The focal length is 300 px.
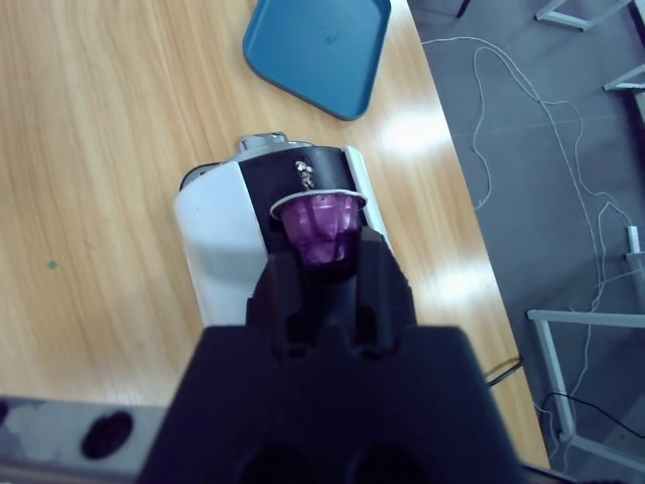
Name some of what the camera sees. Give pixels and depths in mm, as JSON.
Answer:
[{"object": "coffee machine", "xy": [264, 216], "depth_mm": 117}]

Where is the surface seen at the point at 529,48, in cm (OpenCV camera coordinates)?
(133.1, -138.5, 196.2)

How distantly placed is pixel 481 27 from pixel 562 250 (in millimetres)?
1436

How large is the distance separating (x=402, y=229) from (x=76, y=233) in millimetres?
363

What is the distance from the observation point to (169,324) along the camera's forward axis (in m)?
0.288

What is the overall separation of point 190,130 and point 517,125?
6.744 feet

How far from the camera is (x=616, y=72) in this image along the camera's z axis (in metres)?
2.526

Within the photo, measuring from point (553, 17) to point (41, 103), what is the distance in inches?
120.65

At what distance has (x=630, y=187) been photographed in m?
2.309

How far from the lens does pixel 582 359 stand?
173.5 centimetres

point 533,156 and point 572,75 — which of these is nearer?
point 533,156

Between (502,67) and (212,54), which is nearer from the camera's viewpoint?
(212,54)

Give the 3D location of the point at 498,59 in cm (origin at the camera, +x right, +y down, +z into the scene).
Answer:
(102.1, -119.3, 180.1)

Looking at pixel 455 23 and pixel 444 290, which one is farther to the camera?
pixel 455 23

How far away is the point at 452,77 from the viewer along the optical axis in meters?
1.611

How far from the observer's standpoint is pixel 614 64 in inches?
99.58

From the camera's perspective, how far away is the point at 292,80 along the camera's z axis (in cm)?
37.4

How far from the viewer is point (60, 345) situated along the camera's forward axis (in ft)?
0.827
